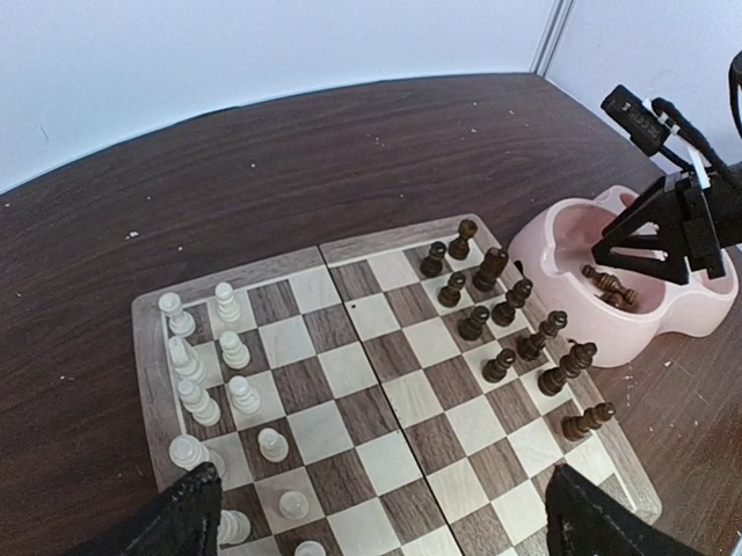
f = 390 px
how far forward must the claw go to be level with the board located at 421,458
Roughly is fine. Write numbers in words. Eight centimetres.
I need to line up with the pink double bowl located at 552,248. How far sideways? Roughly is fine. Write numbers in words. Thirteen centimetres right.
How far should the end effector advance along its axis to be level with the pink double bowl? Roughly is fine. Write numbers in words. Twenty-one centimetres.
How far is it, along the gripper's heading, from the fingertips to the dark pawn located at 449,295? Roughly is fine. Write numbers in words. Seventeen centimetres.
Does aligning the hand with the dark pawn located at 449,295 involve moving right? Return a boolean. True
Sideways adjustment for the board? Roughly is fine. Write numbers in words. Two centimetres right.
